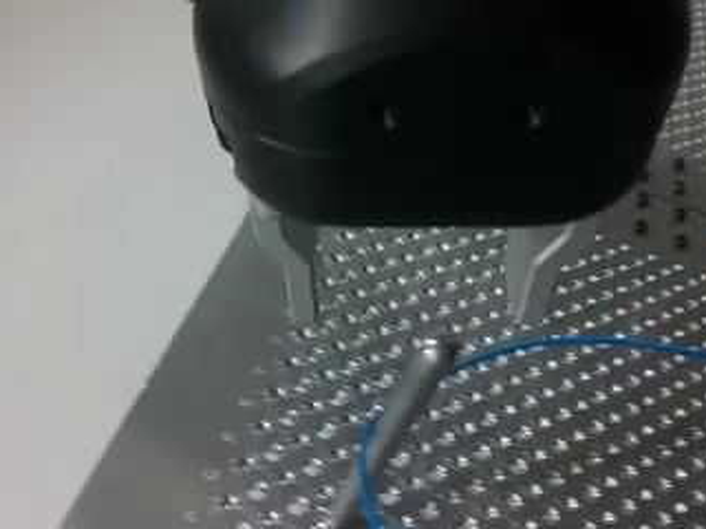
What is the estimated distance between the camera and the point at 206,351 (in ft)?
1.152

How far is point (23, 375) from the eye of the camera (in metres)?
0.324

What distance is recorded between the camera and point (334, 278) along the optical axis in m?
0.398

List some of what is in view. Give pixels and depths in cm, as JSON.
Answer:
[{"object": "slim upright metal post", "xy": [402, 397], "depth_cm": 20.9}]

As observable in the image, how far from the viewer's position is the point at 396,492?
1.068ft

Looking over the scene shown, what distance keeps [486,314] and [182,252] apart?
18.4cm

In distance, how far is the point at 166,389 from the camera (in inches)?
13.14

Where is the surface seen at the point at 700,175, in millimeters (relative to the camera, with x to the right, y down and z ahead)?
(279, -72, 538)

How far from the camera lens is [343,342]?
37.2 centimetres

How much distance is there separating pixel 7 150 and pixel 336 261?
20.7 centimetres

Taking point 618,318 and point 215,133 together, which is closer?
point 618,318

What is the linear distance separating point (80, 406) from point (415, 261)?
0.684 feet

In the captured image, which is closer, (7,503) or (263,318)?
(7,503)

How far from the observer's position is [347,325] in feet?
1.245

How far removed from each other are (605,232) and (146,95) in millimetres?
333

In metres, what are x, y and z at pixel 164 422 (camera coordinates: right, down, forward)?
(-0.091, 0.076, 0.323)

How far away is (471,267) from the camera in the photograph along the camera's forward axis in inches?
16.78

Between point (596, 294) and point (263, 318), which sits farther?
point (596, 294)
